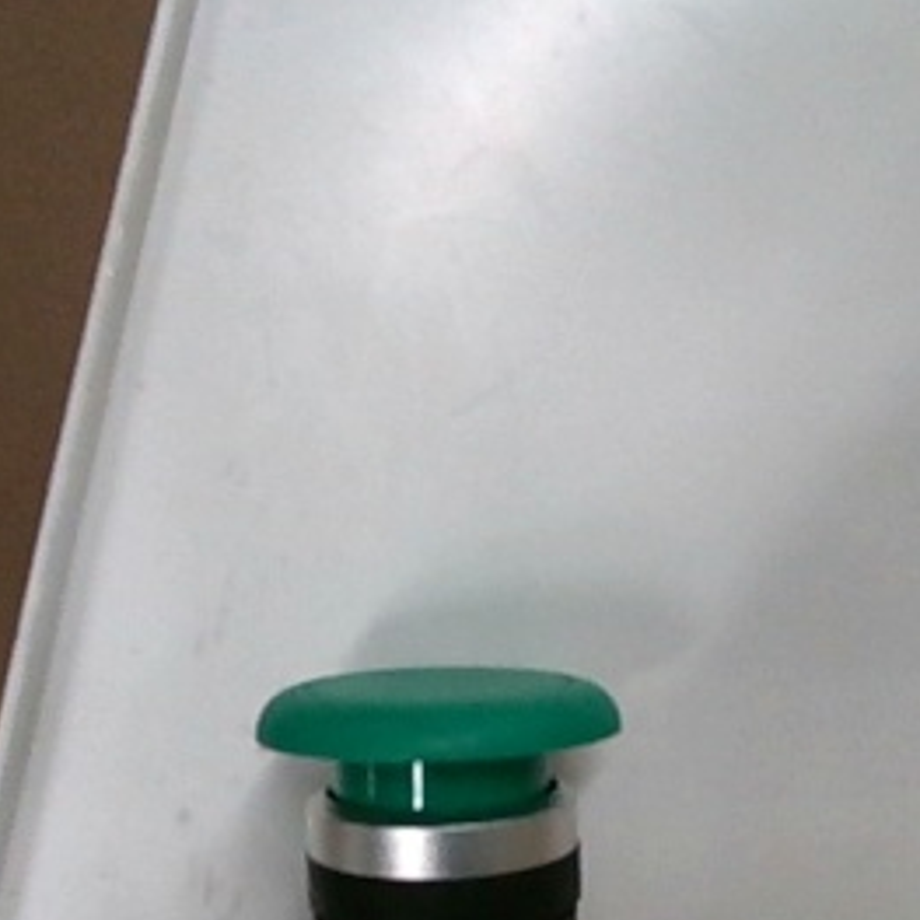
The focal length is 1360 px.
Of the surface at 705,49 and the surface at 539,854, the surface at 705,49 is lower.
